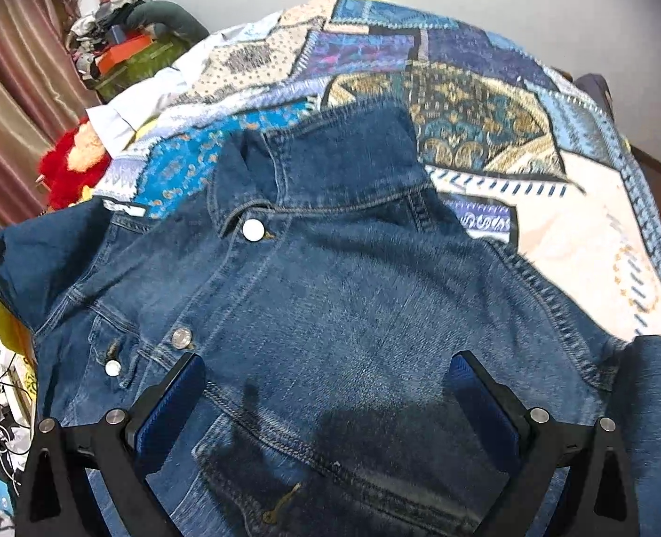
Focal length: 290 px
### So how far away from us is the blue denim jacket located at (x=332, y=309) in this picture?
Approximately 167 millimeters.

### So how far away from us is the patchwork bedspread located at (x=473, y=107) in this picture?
Approximately 213 millimeters.

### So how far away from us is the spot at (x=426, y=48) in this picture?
Approximately 309 millimeters.

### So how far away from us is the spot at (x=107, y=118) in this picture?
Approximately 428 millimeters.

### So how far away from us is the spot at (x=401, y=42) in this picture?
Approximately 385 millimeters.

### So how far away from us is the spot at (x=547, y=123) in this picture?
Approximately 216 millimeters.

